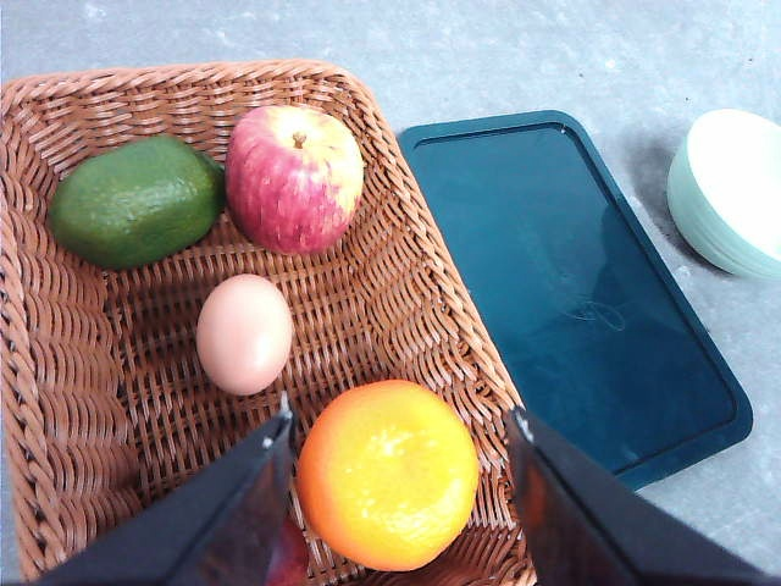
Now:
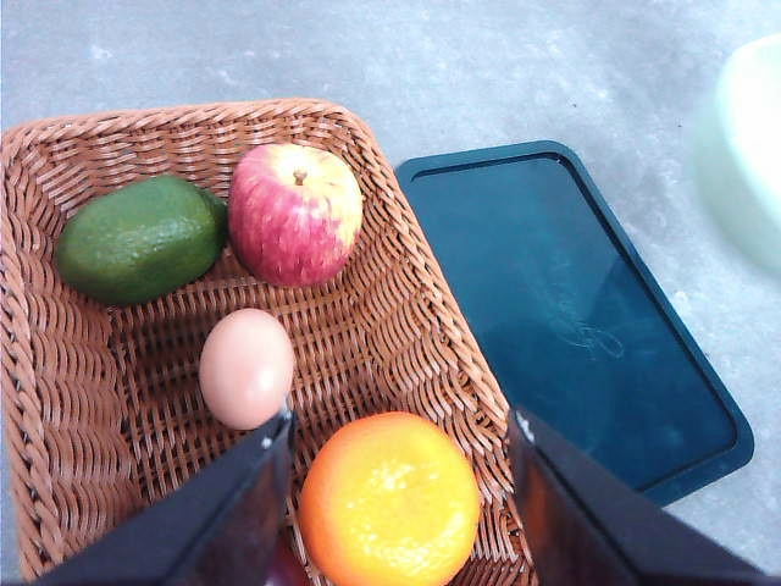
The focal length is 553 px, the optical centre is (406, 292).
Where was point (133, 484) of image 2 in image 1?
[130, 448]
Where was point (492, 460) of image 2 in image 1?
[491, 430]
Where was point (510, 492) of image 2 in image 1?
[509, 464]
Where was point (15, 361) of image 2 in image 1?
[8, 322]
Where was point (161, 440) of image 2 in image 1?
[158, 405]
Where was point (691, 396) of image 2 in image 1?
[691, 370]
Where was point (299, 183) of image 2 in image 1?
[298, 146]
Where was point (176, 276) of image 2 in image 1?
[172, 240]
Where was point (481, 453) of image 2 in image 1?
[480, 422]
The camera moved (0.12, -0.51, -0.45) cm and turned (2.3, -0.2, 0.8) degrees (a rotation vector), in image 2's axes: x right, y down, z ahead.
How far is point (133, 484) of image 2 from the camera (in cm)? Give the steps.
Match in image 1: (130, 448)
Lens distortion: small
Corrected for the turn = (130, 448) rotated by (-2.3, 0.2, -0.8) degrees = (131, 476)
Disparity in y = 476 - 484 = -8 px, too small to triangulate
Depth by eye ~ 25.3 cm
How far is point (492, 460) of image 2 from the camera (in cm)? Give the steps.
Match in image 1: (491, 430)
Lens distortion: small
Corrected for the turn = (491, 430) rotated by (-2.3, 0.2, -0.8) degrees = (496, 453)
Disparity in y = 453 - 460 = -7 px, too small to triangulate
Depth by eye ~ 26.2 cm
